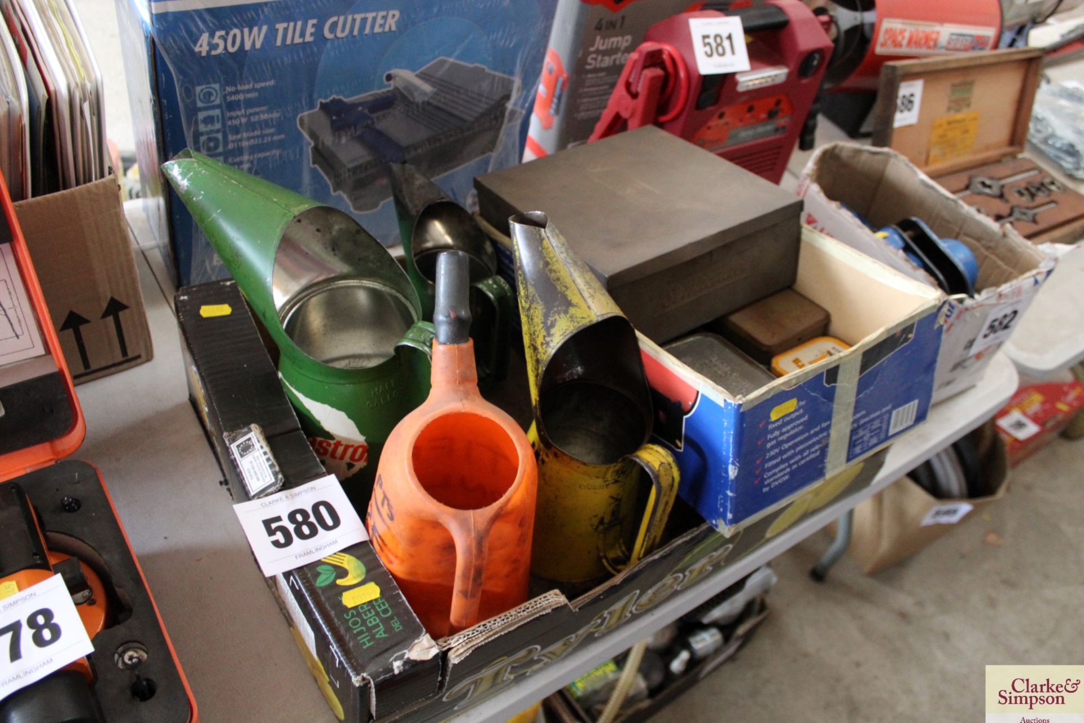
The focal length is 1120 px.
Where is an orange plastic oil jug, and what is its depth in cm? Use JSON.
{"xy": [457, 486], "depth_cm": 91.0}
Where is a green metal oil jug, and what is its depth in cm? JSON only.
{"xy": [319, 310], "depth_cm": 97.7}
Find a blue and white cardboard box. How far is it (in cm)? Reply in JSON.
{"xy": [807, 400], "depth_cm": 93.4}
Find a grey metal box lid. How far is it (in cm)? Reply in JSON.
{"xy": [641, 200], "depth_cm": 110.5}
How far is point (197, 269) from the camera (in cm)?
118.1
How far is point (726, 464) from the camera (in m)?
0.910
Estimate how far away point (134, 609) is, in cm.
85.1
